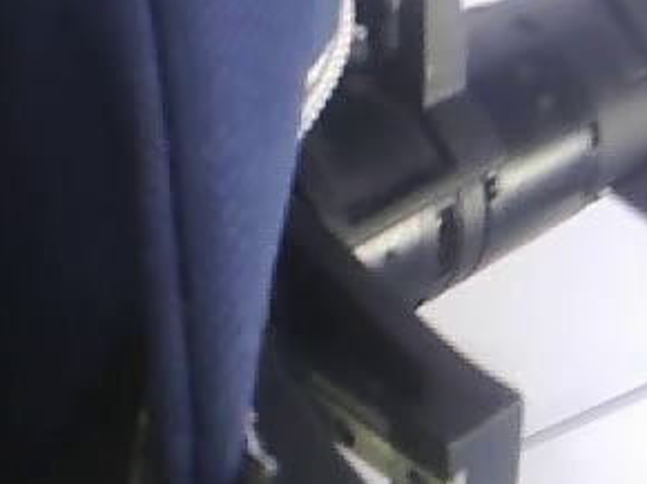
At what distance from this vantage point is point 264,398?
100 millimetres

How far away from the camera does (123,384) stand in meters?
0.101

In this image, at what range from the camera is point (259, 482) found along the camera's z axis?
88 millimetres

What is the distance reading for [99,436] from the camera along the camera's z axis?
0.093 m

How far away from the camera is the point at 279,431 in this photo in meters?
0.096

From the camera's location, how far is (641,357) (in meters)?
0.795

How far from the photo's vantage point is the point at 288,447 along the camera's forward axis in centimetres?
9.3

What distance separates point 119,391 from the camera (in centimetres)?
10.0
